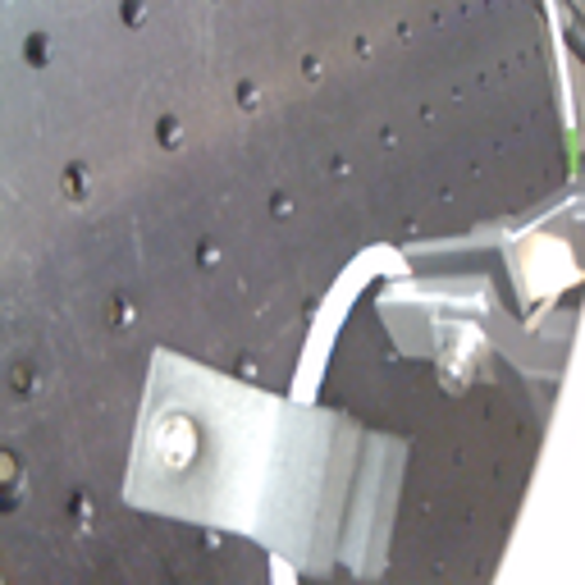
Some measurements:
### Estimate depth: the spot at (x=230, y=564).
0.117 meters.

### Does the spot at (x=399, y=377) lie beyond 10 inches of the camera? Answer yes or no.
No.

